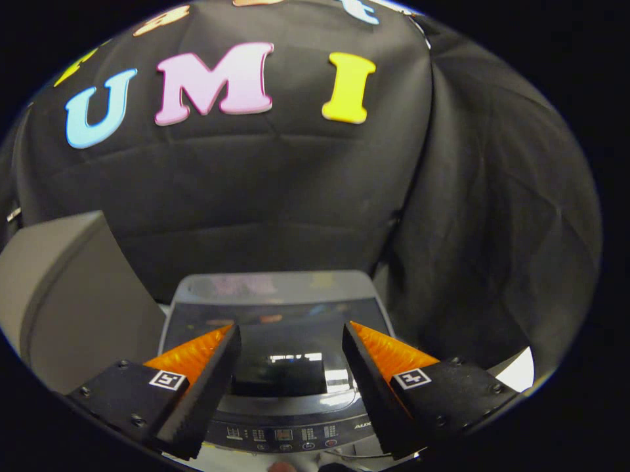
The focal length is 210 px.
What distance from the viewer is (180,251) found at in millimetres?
703

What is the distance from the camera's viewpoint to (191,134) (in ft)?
1.60

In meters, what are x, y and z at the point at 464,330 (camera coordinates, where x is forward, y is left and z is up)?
(0.567, -0.564, -0.378)

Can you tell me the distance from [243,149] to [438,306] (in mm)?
931

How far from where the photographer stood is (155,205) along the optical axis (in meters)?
0.57

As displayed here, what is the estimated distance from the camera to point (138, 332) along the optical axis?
20.6 cm

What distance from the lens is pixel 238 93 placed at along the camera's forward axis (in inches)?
17.78

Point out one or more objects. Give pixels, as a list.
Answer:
- grey top-loading washing machine (275, 292)
- control panel (282, 434)
- grey box-like cabinet (65, 295)

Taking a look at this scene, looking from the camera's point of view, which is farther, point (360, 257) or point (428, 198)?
point (360, 257)

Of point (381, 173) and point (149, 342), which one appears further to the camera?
point (381, 173)

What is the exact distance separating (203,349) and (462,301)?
31.43 inches

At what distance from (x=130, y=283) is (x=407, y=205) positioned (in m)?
0.92

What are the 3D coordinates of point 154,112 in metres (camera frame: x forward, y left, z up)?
(0.390, 0.454, 0.435)

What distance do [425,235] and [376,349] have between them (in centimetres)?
76.0

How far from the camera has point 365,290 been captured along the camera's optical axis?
0.37 m

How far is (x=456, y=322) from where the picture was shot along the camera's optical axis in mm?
609

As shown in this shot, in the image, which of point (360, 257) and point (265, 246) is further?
point (360, 257)

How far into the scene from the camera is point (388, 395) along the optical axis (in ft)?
0.20
